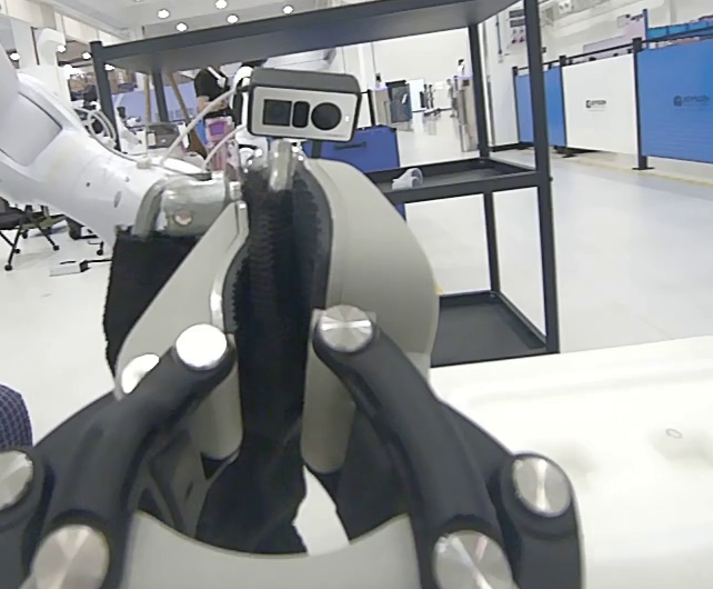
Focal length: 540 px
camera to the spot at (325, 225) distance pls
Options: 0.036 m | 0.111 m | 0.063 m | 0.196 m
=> 0.111 m
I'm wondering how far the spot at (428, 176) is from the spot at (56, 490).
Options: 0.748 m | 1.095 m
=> 1.095 m
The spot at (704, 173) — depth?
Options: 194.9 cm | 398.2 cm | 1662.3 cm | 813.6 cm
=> 398.2 cm
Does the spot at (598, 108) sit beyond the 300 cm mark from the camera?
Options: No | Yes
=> Yes
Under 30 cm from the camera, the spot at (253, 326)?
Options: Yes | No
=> Yes
